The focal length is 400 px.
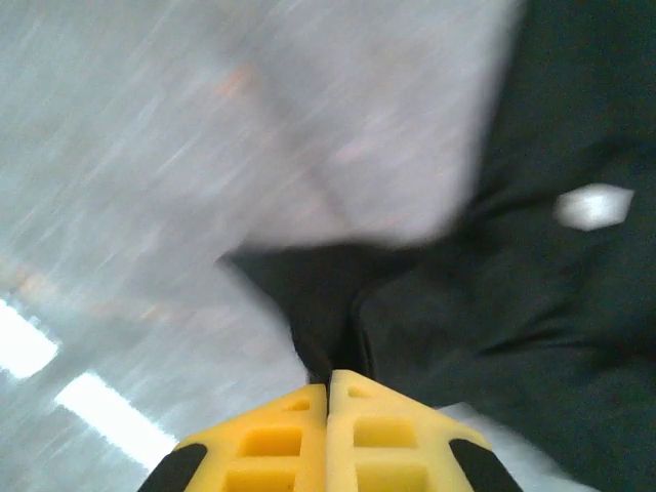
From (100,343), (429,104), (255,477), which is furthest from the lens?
(429,104)

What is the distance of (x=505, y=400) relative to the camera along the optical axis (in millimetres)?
275

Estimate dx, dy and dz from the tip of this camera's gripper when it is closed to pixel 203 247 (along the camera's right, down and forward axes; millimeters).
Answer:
(-68, -34, 130)

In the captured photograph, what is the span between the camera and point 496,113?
27.9 cm

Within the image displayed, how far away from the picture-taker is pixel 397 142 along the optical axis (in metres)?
0.257

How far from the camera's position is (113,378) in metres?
0.214

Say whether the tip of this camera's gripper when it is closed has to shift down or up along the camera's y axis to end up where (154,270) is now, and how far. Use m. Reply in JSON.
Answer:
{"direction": "up", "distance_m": 0.022}

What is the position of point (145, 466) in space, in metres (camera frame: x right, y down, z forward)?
(-0.099, 0.122, 0.222)

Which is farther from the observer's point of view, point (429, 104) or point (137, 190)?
point (429, 104)

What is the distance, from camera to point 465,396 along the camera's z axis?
10.62 inches

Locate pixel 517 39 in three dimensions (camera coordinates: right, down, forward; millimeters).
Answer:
(136, -145, 280)

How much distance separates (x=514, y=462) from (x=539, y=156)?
0.225 m

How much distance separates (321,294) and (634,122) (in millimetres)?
256

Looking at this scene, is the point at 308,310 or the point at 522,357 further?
the point at 522,357

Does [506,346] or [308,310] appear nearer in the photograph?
[308,310]

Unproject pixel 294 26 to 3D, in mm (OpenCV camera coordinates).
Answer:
(-16, -127, 231)

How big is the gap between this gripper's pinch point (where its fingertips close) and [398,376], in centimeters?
16.5

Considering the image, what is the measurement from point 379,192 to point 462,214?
0.065 meters

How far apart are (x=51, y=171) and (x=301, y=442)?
0.198 meters

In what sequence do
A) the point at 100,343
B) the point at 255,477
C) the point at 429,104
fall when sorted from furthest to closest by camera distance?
1. the point at 429,104
2. the point at 100,343
3. the point at 255,477

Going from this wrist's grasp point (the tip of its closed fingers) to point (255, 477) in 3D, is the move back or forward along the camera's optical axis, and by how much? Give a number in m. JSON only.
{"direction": "back", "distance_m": 0.035}

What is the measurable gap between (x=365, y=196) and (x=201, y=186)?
9.8 cm

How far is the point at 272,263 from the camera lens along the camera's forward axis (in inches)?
9.31

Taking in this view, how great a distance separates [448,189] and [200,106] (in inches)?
6.48

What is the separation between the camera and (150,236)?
0.214 metres

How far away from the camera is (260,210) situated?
233mm

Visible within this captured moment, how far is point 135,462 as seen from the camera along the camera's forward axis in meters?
0.220
